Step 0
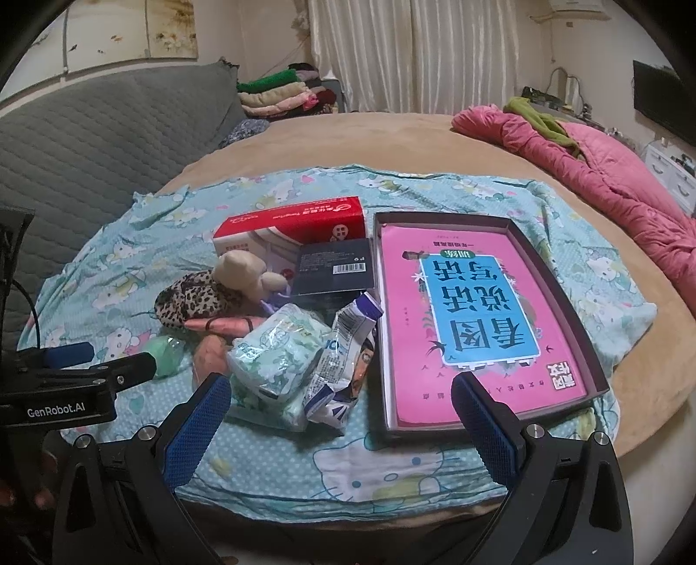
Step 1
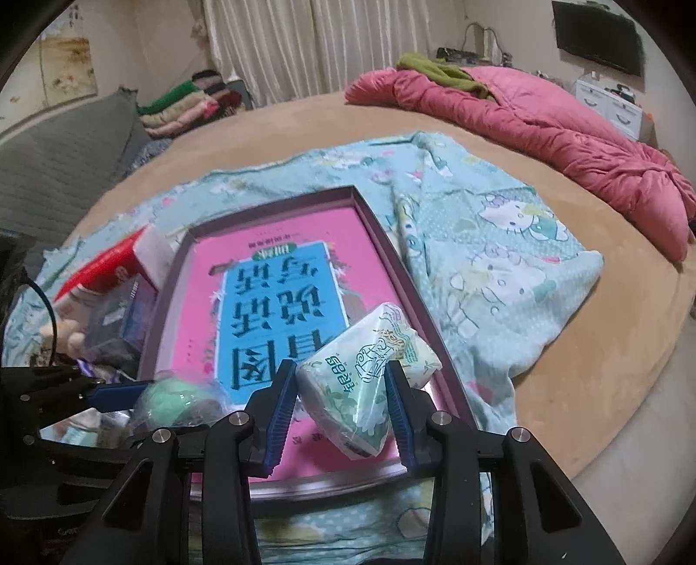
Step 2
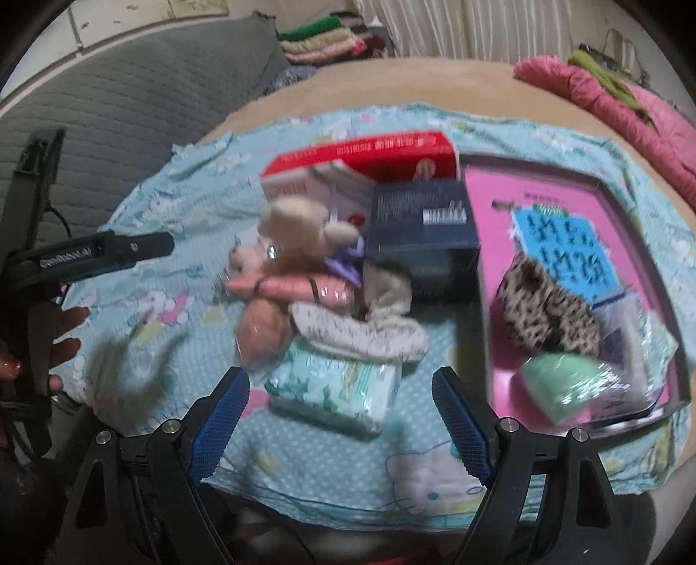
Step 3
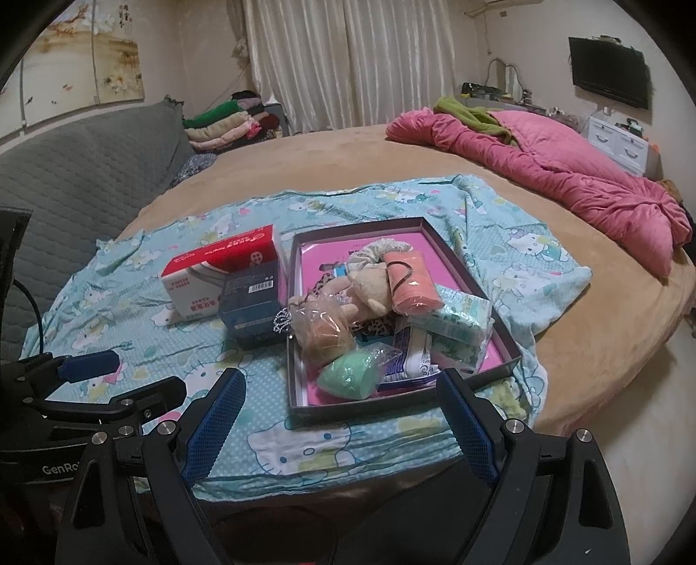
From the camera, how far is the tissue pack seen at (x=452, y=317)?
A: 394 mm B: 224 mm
B: 224 mm
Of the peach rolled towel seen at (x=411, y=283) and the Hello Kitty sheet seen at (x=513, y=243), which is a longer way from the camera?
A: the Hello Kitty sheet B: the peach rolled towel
A: the Hello Kitty sheet
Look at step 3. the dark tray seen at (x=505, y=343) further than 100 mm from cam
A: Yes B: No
A: Yes
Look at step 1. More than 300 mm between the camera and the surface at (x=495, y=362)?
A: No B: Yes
A: No
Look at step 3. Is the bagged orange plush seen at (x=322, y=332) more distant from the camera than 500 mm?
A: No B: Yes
A: No
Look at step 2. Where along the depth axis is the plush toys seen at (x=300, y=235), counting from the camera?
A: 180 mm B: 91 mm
A: 180 mm
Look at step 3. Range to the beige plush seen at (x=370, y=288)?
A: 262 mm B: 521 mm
A: 262 mm
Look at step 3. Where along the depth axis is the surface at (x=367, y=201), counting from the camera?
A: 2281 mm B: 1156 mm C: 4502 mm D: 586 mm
D: 586 mm
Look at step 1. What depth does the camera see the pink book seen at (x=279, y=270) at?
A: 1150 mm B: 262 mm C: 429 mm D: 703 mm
B: 262 mm
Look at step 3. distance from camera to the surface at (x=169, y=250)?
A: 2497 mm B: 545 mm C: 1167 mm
B: 545 mm
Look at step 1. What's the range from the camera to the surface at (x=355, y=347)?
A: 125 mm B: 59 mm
A: 125 mm
